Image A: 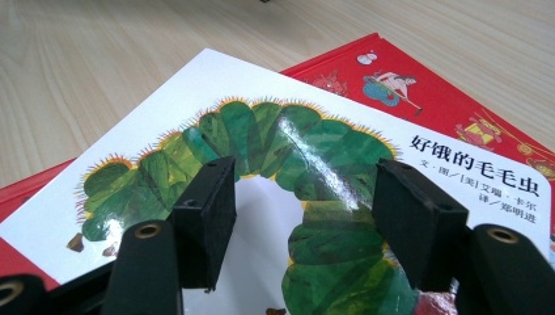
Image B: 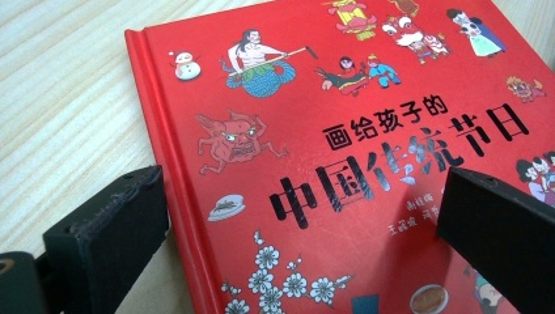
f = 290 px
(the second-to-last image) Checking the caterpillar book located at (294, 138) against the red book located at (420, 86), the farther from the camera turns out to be the red book.
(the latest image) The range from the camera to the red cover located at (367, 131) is ten centimetres.
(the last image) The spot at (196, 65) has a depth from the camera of ten centimetres.
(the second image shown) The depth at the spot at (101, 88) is twelve centimetres.
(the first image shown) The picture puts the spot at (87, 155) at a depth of twelve centimetres.
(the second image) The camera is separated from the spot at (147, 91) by ten centimetres.
